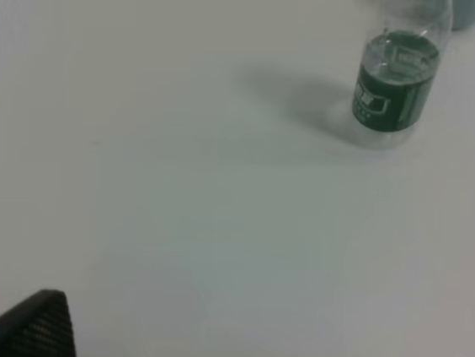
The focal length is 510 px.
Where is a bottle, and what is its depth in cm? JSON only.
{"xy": [406, 42], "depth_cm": 34.9}
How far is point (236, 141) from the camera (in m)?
0.414
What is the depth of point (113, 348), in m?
0.307
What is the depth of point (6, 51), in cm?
49.9
